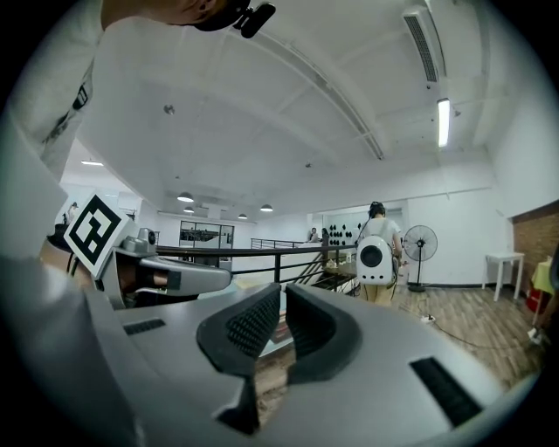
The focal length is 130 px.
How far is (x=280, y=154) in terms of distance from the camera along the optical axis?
3605 millimetres

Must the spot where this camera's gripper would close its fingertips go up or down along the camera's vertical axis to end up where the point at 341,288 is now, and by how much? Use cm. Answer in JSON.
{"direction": "down", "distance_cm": 136.1}

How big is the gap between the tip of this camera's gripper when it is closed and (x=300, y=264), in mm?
1738

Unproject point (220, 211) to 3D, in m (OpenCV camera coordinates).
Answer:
(-3.264, -0.323, 6.343)

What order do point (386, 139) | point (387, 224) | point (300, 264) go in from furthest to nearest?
point (386, 139) → point (300, 264) → point (387, 224)

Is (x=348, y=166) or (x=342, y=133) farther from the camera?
(x=348, y=166)

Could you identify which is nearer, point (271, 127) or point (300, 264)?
point (300, 264)

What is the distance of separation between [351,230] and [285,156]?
13.448 ft

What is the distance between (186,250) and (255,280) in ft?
2.036

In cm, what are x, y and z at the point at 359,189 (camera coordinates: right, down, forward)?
(218.3, -84.1, 346.1)

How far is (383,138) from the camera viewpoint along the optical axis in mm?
2274

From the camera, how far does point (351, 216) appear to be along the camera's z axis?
543.0 cm

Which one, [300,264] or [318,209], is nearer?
[300,264]

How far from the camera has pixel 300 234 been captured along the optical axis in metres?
5.439

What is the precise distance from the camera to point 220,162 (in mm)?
3823

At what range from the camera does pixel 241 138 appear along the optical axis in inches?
114.96

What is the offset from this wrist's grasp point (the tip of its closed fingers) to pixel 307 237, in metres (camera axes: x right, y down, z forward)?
(0.936, 0.720, 5.125)

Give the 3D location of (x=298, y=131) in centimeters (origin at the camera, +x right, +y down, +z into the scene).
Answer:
(32.0, -196.3, 265.0)

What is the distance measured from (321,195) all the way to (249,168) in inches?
106.21

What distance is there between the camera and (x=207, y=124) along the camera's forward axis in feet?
7.685

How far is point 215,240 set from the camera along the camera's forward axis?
20.788ft

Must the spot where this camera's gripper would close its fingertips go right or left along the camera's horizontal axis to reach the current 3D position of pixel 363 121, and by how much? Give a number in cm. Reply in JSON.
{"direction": "right", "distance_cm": 152.4}

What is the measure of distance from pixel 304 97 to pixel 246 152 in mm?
2180

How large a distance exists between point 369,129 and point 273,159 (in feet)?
8.851

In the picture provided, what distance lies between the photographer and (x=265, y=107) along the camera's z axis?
6.890 ft

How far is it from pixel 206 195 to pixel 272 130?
4.990m

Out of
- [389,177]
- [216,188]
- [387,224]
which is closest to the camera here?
[387,224]
